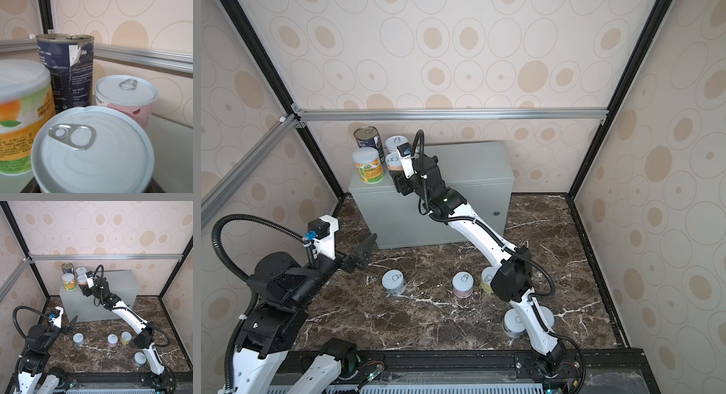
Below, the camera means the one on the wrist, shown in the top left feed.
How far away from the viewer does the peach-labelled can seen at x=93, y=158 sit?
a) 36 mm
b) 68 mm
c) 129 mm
b) 68 mm

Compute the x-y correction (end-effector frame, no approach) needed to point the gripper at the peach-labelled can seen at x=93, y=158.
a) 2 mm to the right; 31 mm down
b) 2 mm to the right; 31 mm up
b) 2 mm to the right; 31 mm up

